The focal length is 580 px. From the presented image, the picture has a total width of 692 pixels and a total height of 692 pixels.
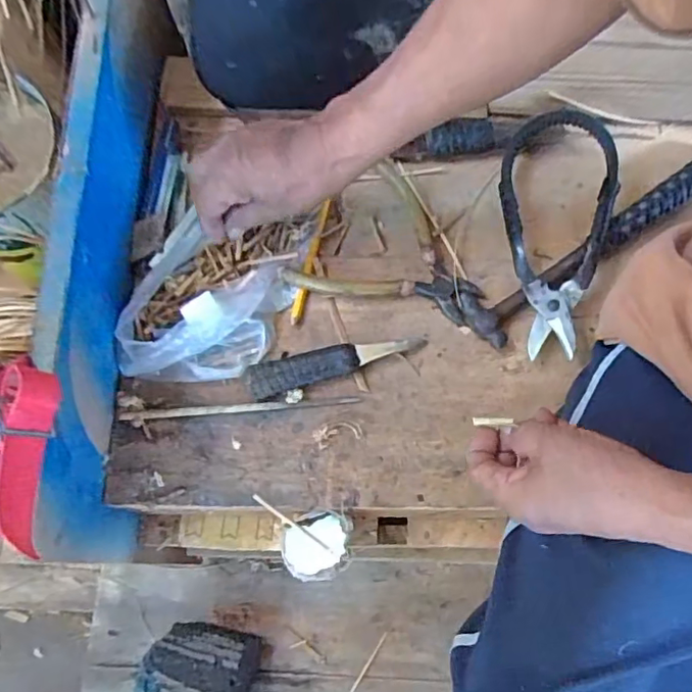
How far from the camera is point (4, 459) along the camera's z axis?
36.1cm

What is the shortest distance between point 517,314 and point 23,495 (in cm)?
37.5

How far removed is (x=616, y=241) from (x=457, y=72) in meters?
0.21

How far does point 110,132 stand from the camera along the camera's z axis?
507mm

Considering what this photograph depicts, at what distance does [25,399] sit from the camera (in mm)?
374

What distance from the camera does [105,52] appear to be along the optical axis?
0.51m

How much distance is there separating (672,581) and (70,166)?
19.25 inches

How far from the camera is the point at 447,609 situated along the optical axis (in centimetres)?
65.4

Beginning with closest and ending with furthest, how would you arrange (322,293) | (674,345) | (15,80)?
(674,345), (322,293), (15,80)

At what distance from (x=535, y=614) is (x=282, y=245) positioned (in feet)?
1.19

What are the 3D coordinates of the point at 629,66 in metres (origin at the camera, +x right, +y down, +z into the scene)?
(0.252, -0.241, 0.520)

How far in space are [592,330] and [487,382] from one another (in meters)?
0.10

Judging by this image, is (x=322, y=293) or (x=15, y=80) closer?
(x=322, y=293)

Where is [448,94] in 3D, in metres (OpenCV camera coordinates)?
(0.067, -0.154, 0.384)

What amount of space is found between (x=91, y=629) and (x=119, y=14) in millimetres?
639

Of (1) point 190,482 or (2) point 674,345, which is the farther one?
(1) point 190,482

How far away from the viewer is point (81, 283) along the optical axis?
45.5 centimetres

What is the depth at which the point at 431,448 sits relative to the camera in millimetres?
449

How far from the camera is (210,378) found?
478 mm

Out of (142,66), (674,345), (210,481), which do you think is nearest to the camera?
(674,345)

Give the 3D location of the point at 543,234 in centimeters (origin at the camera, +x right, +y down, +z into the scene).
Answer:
(17.9, -9.8, 51.8)

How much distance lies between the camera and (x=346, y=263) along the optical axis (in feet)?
1.70

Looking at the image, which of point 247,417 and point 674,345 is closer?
point 674,345
